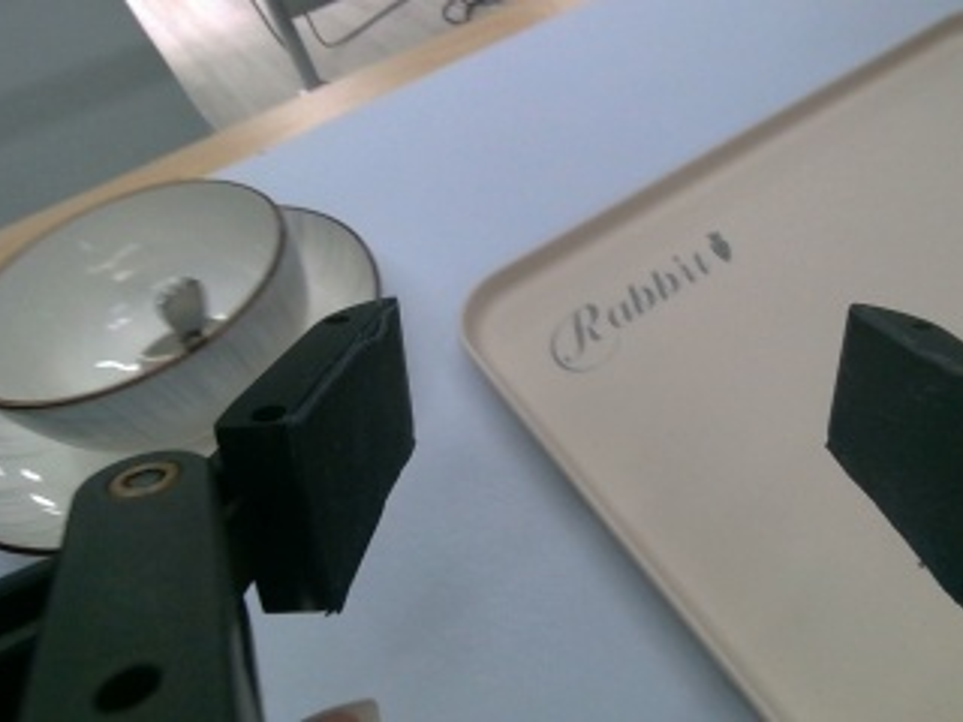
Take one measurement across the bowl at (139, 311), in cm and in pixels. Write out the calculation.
Real size ~ 11.2 cm
Edge pixels: (39, 431), (244, 187)
Apparent size = sqrt((244 - 39)**2 + (431 - 187)**2) = 319 px
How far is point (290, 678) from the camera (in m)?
0.206
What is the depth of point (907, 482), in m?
0.090
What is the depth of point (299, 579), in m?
0.078
